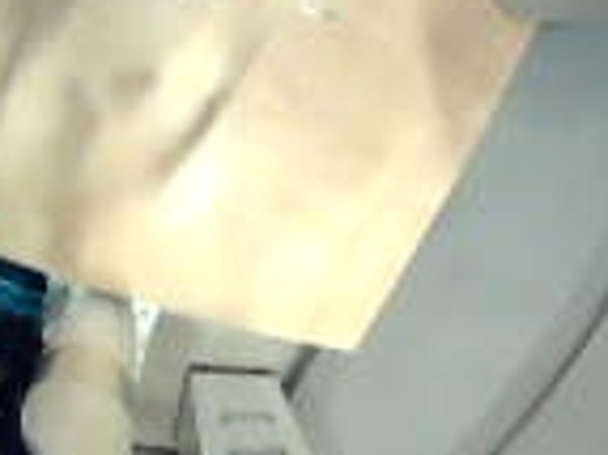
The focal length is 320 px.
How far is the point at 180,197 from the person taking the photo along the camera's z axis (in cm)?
30.5

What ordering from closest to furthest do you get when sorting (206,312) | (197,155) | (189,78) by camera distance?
(189,78) < (197,155) < (206,312)

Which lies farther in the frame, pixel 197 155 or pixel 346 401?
pixel 346 401

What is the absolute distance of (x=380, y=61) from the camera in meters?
0.318

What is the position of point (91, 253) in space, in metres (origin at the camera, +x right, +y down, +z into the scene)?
(-0.214, 0.022, 0.291)

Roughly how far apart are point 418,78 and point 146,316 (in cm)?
42.0

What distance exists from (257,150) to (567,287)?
2.335 feet

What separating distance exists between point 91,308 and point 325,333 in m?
0.291

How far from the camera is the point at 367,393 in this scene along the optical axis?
3.133 feet

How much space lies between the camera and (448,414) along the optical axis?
0.697 meters

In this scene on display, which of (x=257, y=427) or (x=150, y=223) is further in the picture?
(x=257, y=427)

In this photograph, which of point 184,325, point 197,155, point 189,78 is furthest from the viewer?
point 184,325

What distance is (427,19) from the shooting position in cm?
31.3

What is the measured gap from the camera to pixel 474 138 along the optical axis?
392mm

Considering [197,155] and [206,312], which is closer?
[197,155]

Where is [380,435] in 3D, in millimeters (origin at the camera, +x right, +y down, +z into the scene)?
(225, 650, 852)

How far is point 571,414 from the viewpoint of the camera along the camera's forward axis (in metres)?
0.449

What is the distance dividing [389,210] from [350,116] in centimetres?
12.6

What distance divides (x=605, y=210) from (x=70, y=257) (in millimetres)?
948

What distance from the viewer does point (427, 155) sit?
0.378m

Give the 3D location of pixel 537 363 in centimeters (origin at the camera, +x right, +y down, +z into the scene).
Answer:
(52.3, 30.4, 56.0)

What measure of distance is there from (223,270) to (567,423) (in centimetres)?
73.6

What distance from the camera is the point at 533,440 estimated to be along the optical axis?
1.613 feet
